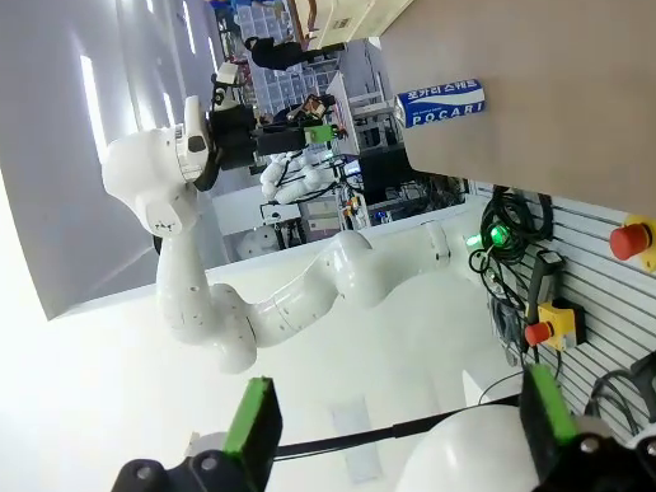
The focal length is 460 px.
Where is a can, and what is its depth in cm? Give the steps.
Location: (448, 101)
Edges: (435, 85), (443, 119)
Apparent size = sqrt((443 - 435)^2 + (119 - 85)^2) = 35 px
Physical size ≈ 5.0 cm
Distance = focal length * physical size / apparent size = 460 * 5.0 / 35 = 65.7 cm
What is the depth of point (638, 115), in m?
0.339
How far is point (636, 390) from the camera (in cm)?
57.4
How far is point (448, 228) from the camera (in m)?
1.038
